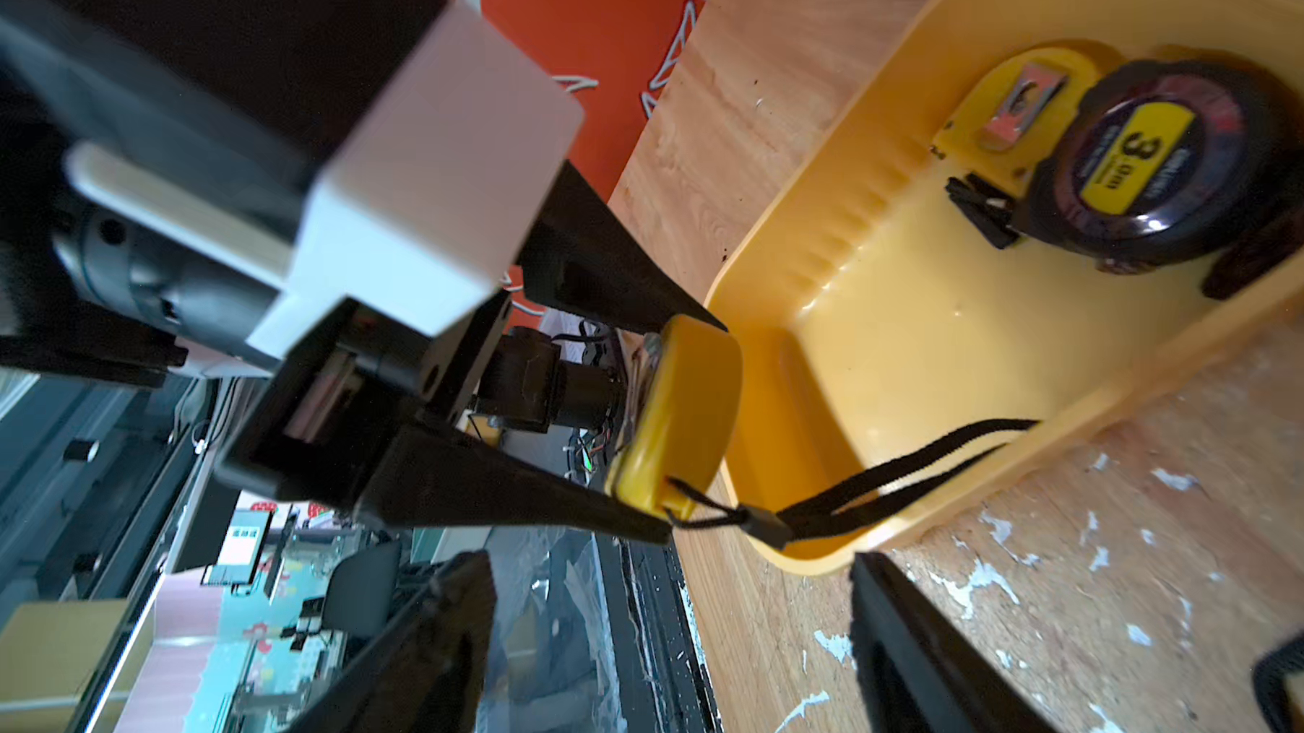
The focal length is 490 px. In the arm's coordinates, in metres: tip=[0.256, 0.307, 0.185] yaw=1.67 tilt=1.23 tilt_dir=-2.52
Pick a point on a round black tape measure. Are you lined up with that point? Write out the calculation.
Round black tape measure: pixel (1153, 185)
Where the gripper would land if it went straight down: (1053, 586)
Error right in the image ≈ 0.078 m
Error up in the image ≈ 0.106 m
Image right, in the arm's axes = (cos(yaw), sin(yaw)) = (cos(1.67), sin(1.67)) = (-0.099, 0.995)
Image up, in the arm's axes = (-sin(yaw), cos(yaw)) = (-0.995, -0.099)
Move = error right × image right + error up × image up = 0.078 × (-0.099, 0.995) + 0.106 × (-0.995, -0.099) = (-0.113, 0.067) m
Target = tip + move = (0.256, 0.307) + (-0.113, 0.067) = (0.143, 0.374) m
Distance to move = √((-0.113)² + 0.067²) = 0.131 m
Lined up (within 0.02 m)? 0.131 ≥ 0.02, so no
